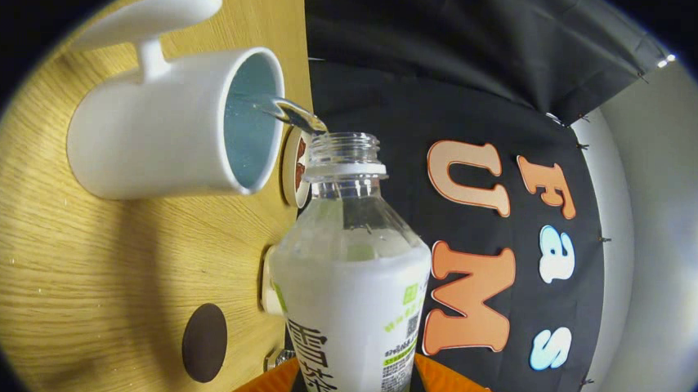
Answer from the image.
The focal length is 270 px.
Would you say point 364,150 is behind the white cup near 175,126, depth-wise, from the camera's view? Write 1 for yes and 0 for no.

1

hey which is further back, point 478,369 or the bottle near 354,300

point 478,369

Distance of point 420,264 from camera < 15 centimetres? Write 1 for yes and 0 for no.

1

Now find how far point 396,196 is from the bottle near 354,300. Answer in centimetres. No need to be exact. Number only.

73

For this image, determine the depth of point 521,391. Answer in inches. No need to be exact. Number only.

21

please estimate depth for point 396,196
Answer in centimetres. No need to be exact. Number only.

78

